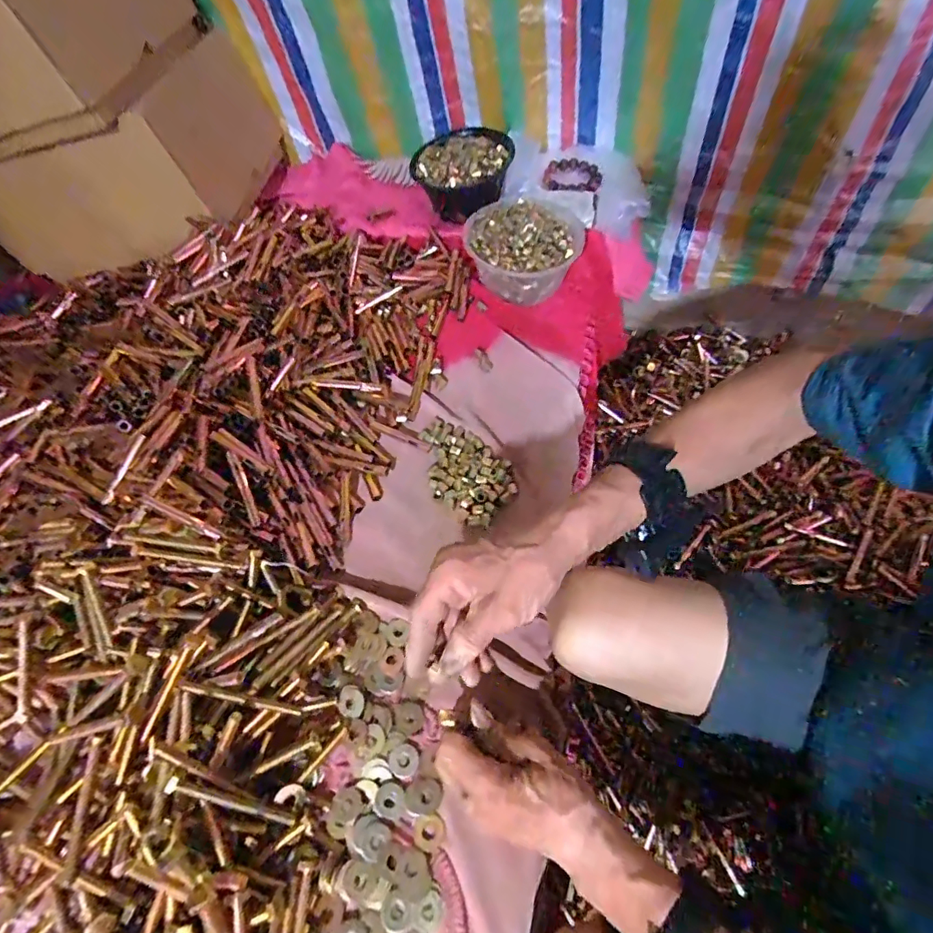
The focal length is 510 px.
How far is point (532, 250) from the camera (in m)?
0.68
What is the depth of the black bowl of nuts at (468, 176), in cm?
82.6
